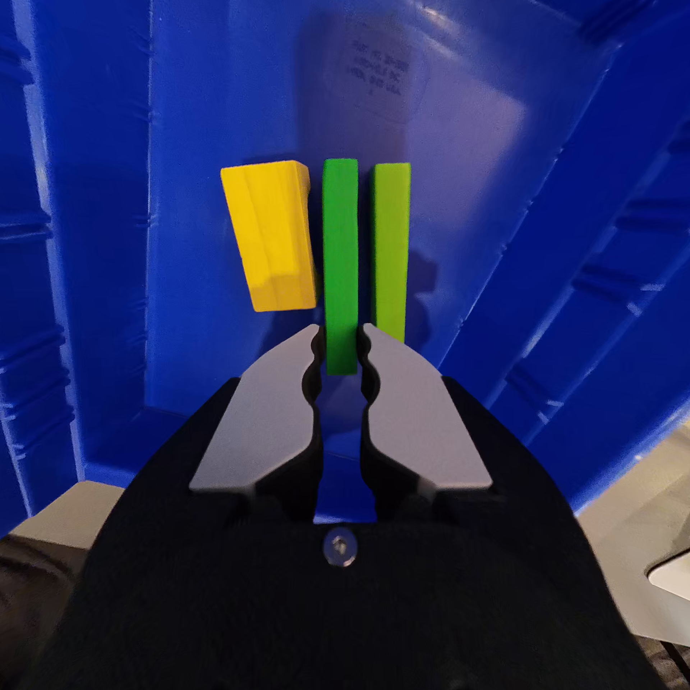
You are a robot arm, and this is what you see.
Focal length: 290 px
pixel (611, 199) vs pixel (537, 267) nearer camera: Pixel (611, 199)
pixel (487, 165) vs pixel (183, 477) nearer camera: Pixel (183, 477)
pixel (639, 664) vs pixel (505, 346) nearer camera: Pixel (639, 664)
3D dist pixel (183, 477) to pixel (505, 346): 0.138m
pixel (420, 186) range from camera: 0.142m
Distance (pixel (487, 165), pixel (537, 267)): 0.054m
